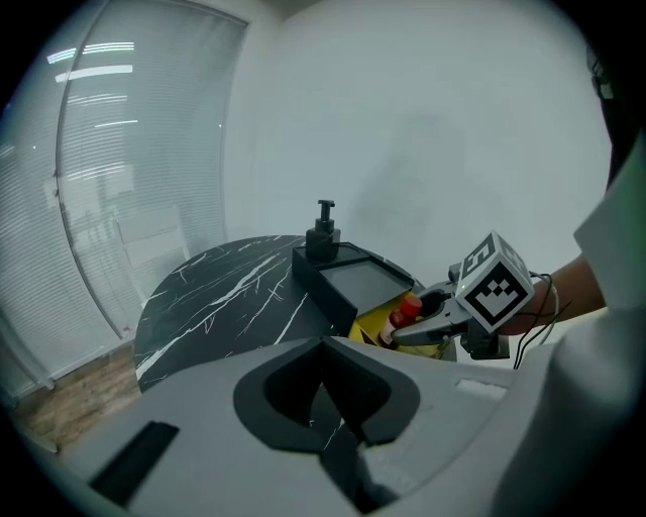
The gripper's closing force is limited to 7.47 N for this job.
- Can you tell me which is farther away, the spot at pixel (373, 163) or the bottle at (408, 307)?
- the spot at pixel (373, 163)
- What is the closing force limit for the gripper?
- 7.47 N
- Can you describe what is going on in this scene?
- A gripper with a patterned marker cube on it is reaching toward a small red-topped item by a yellow container at the edge of a dark, marble-patterned table. A black tray and a pump dispenser are also on the table. Behind it are a plain pale wall and a window or glass panel with blinds.
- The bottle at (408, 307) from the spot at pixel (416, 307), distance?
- 1.2 centimeters
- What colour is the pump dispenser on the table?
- The pump dispenser is black.
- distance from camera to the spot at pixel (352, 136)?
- 61.7 centimeters
